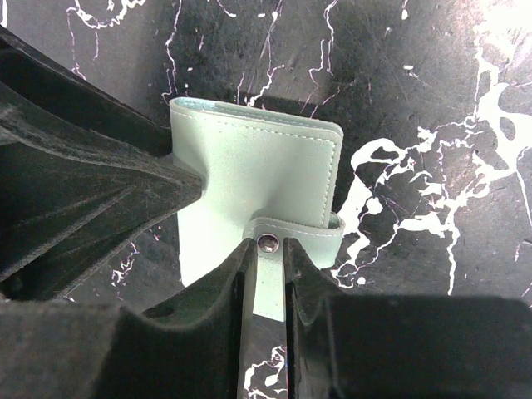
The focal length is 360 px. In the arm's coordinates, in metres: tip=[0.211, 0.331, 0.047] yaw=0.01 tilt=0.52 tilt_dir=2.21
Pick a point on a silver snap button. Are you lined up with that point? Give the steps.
Silver snap button: at (267, 241)
Spot straight below the gripper: (273, 236)
Offset right in the picture ≈ -0.004 m
Offset up in the picture ≈ -0.004 m
Picture right, in the arm's axes = (cos(yaw), sin(yaw)) = (cos(0.01), sin(0.01)) = (1.000, 0.010)
Picture up, in the arm's axes = (-sin(yaw), cos(yaw)) = (-0.010, 1.000)
Move = offset right * picture right + offset up * picture up = -0.004 * (1.000, 0.010) + (-0.004) * (-0.010, 1.000) = (-0.004, -0.004) m
Goal = tip + move = (0.211, 0.331) + (-0.004, -0.004) = (0.207, 0.327) m
Length of the move = sqrt((-0.004)^2 + (-0.004)^2) = 0.006 m
Lined up (within 0.02 m)? 0.006 < 0.02, so yes
